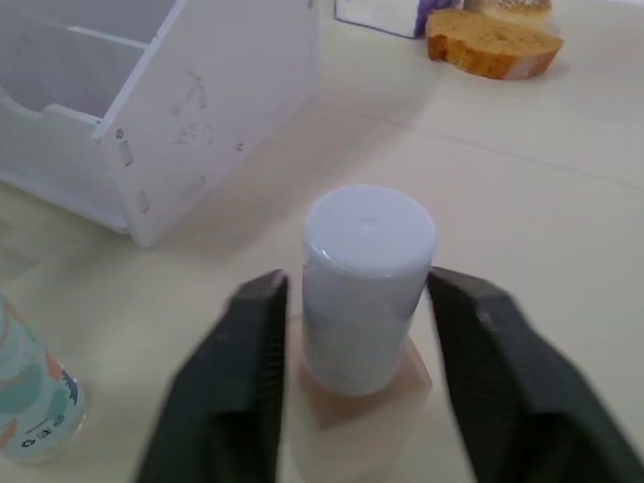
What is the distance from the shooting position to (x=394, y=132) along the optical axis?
0.995 ft

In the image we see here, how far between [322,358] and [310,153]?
0.21 meters

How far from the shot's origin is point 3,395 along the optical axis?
0.12 m

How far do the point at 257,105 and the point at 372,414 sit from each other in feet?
0.71

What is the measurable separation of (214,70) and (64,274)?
12.5 cm

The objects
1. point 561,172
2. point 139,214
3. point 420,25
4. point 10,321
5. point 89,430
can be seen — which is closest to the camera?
point 10,321

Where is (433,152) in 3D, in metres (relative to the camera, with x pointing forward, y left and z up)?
(0.287, -0.075, 0.060)

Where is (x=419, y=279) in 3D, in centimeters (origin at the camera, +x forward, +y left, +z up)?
(7.4, -1.7, -0.7)

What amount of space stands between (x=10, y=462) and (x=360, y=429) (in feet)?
0.43

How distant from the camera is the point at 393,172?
272 millimetres

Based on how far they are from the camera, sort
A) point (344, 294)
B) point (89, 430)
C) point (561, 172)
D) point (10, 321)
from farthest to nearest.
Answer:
point (561, 172), point (89, 430), point (10, 321), point (344, 294)

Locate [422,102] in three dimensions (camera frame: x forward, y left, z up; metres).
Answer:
(0.334, -0.079, 0.109)

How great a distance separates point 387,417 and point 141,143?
156 mm

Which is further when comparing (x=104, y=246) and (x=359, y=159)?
(x=359, y=159)

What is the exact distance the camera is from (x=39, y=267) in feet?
0.68

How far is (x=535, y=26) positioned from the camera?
1.366 ft

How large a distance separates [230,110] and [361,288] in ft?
0.65

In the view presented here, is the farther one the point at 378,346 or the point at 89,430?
the point at 89,430

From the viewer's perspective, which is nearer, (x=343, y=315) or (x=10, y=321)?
(x=343, y=315)

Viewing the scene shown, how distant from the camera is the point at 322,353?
86mm

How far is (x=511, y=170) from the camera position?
0.28 metres

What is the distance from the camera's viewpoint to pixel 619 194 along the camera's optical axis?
0.26 metres

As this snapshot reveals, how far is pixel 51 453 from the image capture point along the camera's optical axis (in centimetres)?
14.6
